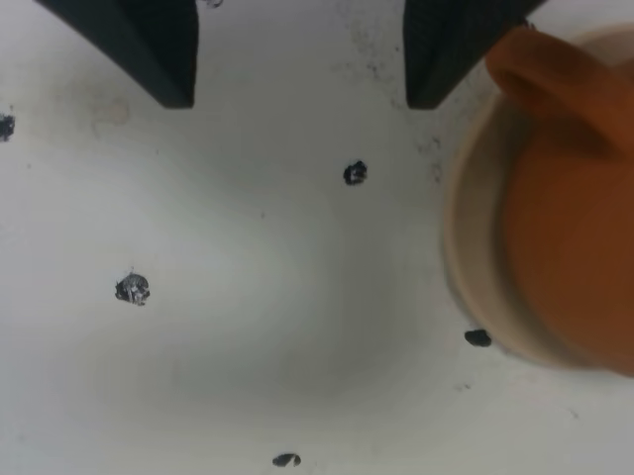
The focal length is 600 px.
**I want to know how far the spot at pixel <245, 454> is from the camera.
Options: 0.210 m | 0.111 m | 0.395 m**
0.210 m

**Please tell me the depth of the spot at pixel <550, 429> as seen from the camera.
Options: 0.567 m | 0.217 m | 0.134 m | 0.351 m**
0.217 m

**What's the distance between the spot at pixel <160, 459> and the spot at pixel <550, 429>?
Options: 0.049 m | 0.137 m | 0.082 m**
0.137 m

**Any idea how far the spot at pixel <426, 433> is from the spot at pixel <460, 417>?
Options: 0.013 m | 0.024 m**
0.013 m

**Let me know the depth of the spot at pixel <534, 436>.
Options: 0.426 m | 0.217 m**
0.217 m

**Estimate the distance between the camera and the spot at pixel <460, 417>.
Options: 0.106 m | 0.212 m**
0.212 m

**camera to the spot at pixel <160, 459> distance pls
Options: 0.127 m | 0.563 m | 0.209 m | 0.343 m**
0.209 m

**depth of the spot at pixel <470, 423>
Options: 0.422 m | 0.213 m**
0.213 m

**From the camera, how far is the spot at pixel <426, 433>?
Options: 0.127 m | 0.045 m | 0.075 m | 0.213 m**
0.213 m

